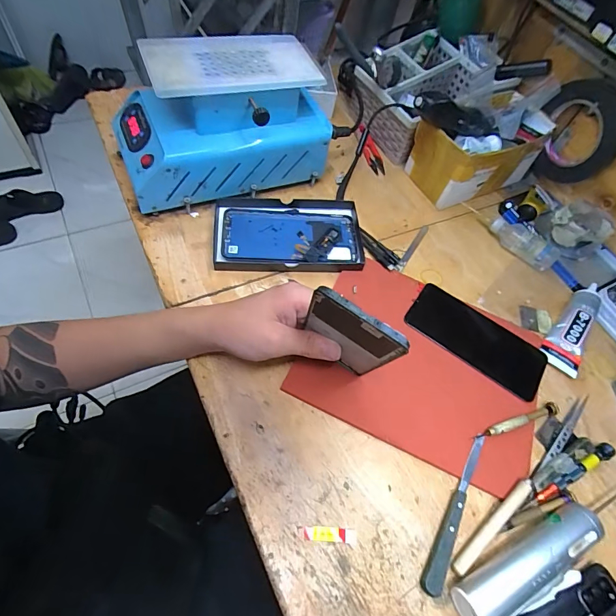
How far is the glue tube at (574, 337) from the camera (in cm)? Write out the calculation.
Opposite edges: (594, 283), (564, 374)
Physical size ~ 11.5 cm
Apparent size = sqrt((594 - 564)**2 + (374 - 283)**2) = 96 px
Focal length ~ 380 px
Depth = focal length * physical size / apparent size = 380 * 11.5 / 96 = 45.5 cm
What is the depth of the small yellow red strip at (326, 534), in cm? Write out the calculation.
Opposite edges: (302, 532), (355, 537)
Physical size ~ 4.5 cm
Apparent size = sqrt((355 - 302)**2 + (537 - 532)**2) = 53 px
Depth = focal length * physical size / apparent size = 380 * 4.5 / 53 = 32.3 cm
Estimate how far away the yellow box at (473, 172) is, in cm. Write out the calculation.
Opposite edges: (407, 158), (524, 175)
Physical size ~ 17.1 cm
Apparent size = sqrt((524 - 407)**2 + (175 - 158)**2) = 118 px
Depth = focal length * physical size / apparent size = 380 * 17.1 / 118 = 55.1 cm
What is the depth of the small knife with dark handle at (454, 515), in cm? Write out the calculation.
Opposite edges: (476, 436), (431, 597)
Physical size ~ 14.9 cm
Apparent size = sqrt((476 - 431)**2 + (597 - 436)**2) = 167 px
Depth = focal length * physical size / apparent size = 380 * 14.9 / 167 = 33.9 cm
